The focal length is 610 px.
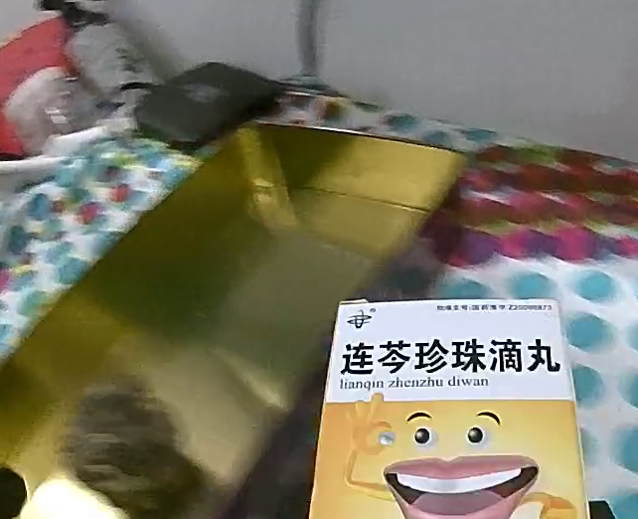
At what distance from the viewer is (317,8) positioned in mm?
481

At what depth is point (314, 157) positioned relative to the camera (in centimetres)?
39.1

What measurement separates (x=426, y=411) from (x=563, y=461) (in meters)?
0.028

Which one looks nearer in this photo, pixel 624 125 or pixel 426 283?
pixel 426 283

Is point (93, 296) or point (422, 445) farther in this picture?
point (93, 296)

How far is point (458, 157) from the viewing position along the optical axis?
1.055 feet

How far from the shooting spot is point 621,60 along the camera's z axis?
1.152 ft

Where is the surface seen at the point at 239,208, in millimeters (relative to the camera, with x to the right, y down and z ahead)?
(-54, -35, 413)

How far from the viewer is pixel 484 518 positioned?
9.5 cm

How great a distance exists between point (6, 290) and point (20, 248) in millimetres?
69

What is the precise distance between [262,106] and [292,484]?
369 millimetres

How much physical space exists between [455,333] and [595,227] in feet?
0.836

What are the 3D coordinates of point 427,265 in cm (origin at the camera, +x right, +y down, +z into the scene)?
(5.5, 0.3, 31.0)

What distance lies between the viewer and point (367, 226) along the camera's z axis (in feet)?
1.218

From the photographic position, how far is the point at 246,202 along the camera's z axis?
417mm

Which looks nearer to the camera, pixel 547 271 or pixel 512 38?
pixel 547 271

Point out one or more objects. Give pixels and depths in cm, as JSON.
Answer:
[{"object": "yellow medicine box", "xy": [450, 501], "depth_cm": 9.9}]

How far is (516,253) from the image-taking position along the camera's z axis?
335 millimetres
